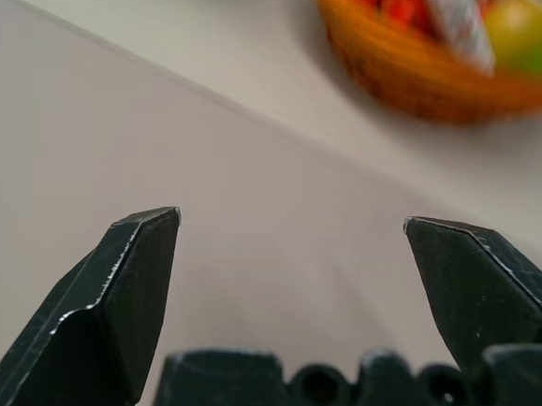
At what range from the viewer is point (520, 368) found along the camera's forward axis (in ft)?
0.17

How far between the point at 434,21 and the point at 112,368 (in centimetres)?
27.9

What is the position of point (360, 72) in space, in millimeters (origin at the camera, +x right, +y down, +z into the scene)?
(69, -100, 284)

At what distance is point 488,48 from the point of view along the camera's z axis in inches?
9.99

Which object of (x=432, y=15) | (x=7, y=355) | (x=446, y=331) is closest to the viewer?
(x=7, y=355)

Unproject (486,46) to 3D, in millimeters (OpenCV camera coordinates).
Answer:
(147, -107, 251)

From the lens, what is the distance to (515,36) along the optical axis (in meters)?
0.26

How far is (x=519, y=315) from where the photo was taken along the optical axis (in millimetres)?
62

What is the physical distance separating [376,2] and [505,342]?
0.913 feet

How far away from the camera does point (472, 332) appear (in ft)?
0.24

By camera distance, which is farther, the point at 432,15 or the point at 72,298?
the point at 432,15

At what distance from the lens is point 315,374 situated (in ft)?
0.19

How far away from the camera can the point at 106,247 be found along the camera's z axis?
0.224ft

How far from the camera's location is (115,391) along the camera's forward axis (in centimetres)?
6.4

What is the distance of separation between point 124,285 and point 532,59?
313 mm

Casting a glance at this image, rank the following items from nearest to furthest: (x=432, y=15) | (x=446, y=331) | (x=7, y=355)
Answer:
(x=7, y=355), (x=446, y=331), (x=432, y=15)

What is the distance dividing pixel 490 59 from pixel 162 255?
271mm

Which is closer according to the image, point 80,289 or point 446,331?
point 80,289

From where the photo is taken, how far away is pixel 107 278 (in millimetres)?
61

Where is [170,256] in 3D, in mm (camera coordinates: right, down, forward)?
(-25, 14, 94)
